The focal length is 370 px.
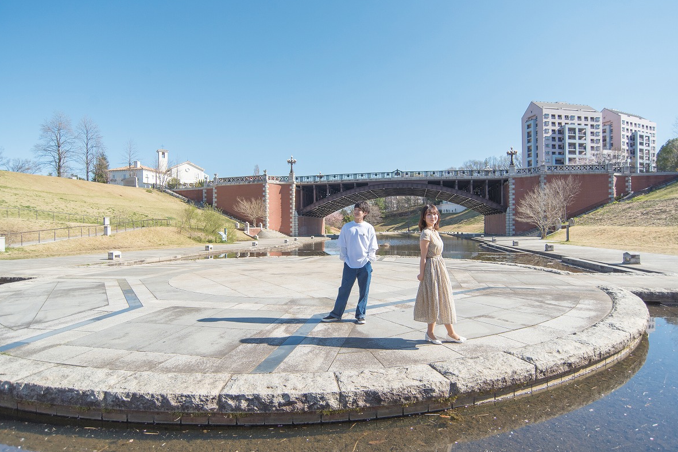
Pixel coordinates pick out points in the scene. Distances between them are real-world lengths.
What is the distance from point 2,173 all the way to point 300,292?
54.9 meters

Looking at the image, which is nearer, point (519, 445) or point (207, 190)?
point (519, 445)

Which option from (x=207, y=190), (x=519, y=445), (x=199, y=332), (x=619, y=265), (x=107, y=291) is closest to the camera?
(x=519, y=445)

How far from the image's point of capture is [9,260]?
58.0 feet

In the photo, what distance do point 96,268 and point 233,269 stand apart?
5.42 meters

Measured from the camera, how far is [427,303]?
4178mm

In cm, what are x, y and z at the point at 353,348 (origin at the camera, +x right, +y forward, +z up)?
(17, 405, -136)

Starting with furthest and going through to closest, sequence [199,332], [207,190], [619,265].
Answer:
[207,190], [619,265], [199,332]

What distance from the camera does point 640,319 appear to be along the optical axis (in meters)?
5.03

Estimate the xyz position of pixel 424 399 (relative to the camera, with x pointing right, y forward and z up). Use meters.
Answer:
(0.73, 3.11, -1.48)

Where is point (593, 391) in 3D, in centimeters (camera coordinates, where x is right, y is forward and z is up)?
(249, 355, -162)

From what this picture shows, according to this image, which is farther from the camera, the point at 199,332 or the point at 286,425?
the point at 199,332

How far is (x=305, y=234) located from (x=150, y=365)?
54066mm

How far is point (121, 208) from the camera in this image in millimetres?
44995

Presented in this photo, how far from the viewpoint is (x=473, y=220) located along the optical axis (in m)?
77.3

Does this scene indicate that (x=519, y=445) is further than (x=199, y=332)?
No

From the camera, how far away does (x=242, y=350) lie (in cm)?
398

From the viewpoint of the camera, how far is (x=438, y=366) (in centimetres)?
341

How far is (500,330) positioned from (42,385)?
15.9 ft

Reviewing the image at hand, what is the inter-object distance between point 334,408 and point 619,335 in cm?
366

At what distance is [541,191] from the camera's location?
40.9m

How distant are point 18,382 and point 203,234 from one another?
32775 mm

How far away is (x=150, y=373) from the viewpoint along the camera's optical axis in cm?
330
